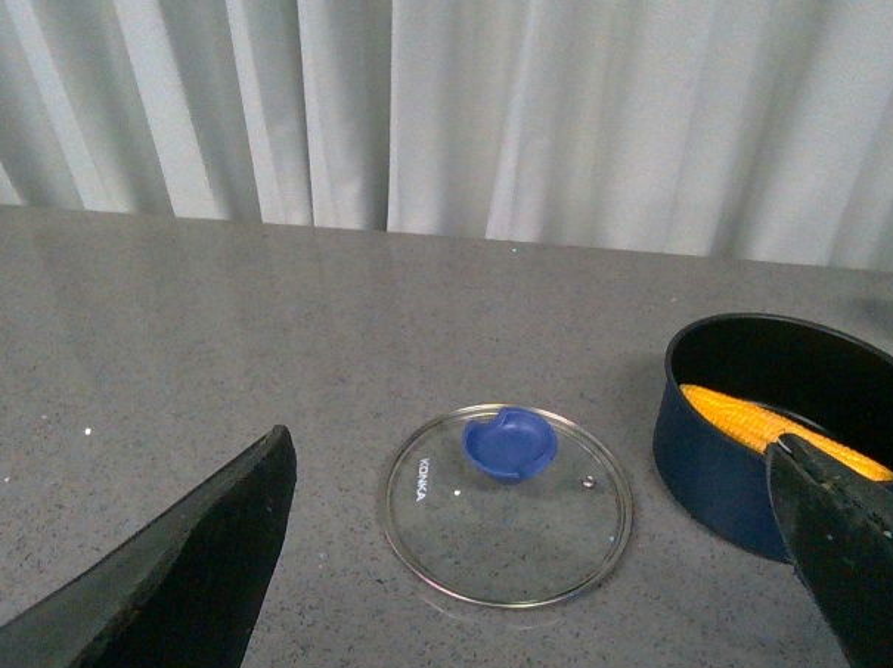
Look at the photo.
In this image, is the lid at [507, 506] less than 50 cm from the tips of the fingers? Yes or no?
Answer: yes
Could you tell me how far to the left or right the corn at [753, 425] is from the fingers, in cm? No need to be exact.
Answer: 18 right
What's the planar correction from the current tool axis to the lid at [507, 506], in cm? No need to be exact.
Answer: 2 right and 23 down
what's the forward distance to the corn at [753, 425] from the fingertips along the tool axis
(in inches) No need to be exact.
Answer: 9
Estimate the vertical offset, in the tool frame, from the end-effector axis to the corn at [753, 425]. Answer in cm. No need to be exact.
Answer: 18 down
